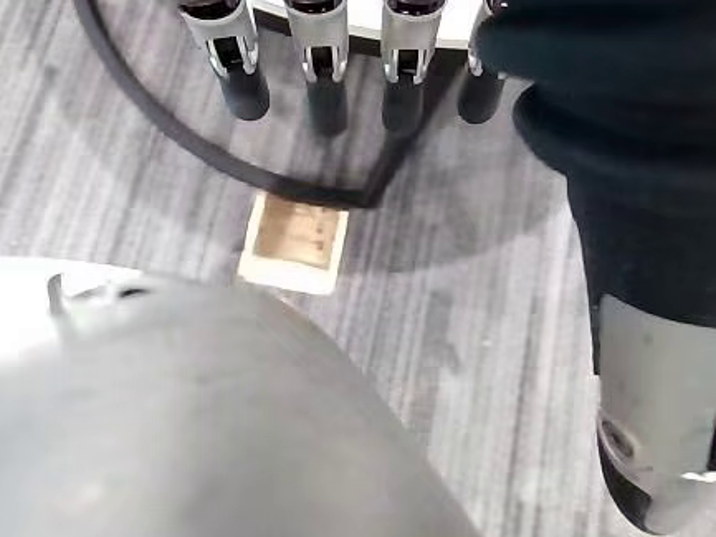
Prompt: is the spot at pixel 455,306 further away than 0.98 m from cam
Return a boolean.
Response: false

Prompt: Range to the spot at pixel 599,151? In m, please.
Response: 0.067 m

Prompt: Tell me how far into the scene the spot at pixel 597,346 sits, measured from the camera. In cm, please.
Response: 10.3 cm

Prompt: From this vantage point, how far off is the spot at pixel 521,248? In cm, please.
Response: 51.5 cm

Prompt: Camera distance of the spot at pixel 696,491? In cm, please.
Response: 11.7 cm

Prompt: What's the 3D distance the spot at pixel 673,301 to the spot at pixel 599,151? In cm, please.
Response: 3.2 cm

